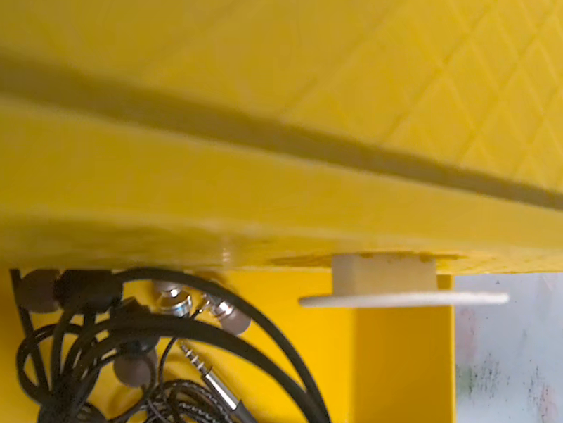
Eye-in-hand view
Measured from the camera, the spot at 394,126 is 5.4 cm away.
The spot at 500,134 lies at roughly 6.7 cm from the camera.
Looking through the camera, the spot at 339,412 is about 22.1 cm away.
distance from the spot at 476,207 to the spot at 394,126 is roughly 1.6 cm
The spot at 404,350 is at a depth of 19.8 cm.
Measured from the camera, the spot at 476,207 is 5.9 cm away.
